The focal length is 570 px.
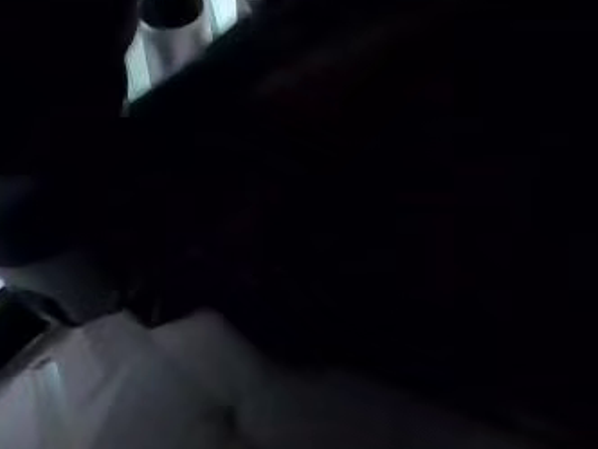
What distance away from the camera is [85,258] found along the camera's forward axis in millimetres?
83

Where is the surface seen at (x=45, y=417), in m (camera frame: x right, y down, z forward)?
(-0.052, 0.040, 0.108)

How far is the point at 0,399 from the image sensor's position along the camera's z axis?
0.12 m

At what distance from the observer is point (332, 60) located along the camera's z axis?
97 millimetres

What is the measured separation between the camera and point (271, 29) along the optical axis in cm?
8.7

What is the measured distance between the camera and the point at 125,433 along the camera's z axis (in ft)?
0.32

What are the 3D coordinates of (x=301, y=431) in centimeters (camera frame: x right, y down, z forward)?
(0.1, 2.7, 7.3)

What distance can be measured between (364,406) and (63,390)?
6.2 cm

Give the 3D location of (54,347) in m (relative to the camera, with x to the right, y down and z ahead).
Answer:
(-0.048, 0.024, 0.105)

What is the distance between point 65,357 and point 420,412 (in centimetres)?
6.6

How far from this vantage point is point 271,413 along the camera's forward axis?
7.4cm

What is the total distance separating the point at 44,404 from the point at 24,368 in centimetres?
1.5

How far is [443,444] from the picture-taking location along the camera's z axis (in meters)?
0.07

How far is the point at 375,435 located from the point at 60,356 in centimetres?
6.4

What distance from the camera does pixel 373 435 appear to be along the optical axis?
0.233 ft

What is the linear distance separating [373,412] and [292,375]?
1.1 centimetres

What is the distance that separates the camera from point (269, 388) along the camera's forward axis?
0.250ft
